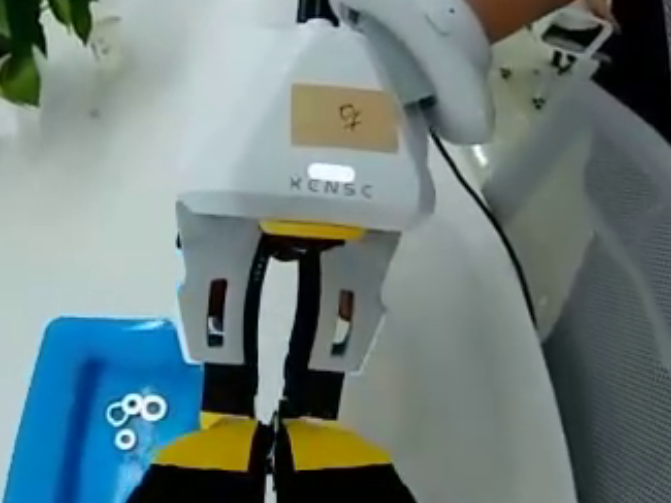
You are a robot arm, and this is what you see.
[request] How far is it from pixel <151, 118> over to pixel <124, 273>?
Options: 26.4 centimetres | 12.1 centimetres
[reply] 26.4 centimetres
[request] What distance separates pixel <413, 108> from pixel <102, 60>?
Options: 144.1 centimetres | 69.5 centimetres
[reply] 69.5 centimetres
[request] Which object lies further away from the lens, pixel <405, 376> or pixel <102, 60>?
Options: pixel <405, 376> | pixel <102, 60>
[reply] pixel <102, 60>
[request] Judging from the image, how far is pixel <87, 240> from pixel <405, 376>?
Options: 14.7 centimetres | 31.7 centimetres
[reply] 31.7 centimetres
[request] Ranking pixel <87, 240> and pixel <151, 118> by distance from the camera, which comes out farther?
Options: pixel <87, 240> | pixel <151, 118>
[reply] pixel <151, 118>
